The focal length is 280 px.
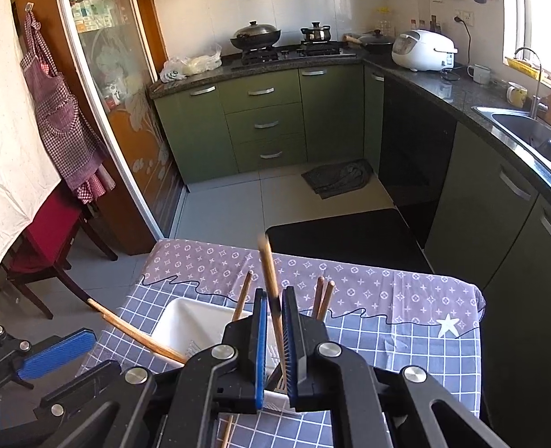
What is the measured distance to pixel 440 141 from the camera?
862 millimetres

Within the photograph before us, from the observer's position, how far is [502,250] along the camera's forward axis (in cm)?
60.7

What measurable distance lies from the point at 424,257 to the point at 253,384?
1.354 metres

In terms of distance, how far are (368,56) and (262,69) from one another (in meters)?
0.640

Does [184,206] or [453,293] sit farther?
[184,206]

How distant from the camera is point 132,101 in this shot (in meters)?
1.221

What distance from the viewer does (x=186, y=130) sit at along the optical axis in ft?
5.200

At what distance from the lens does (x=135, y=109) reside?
1250mm

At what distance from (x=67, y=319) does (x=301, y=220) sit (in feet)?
5.043

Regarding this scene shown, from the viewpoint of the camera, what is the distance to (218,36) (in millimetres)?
1611

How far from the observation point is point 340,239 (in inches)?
55.31

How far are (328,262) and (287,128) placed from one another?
4.516 feet

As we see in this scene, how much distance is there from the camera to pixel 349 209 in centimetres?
158.6

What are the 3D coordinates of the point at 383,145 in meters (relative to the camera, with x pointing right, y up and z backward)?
(0.618, 0.454, -1.457)

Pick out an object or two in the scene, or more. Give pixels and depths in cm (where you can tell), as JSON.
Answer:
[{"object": "blurred wooden chopstick", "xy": [272, 286]}, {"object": "basket", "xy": [183, 322], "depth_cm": 25.2}]

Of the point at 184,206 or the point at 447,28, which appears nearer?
the point at 447,28

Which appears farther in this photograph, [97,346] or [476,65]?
[476,65]

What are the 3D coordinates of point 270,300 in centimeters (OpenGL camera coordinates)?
(-0.2, -3.3, -11.6)
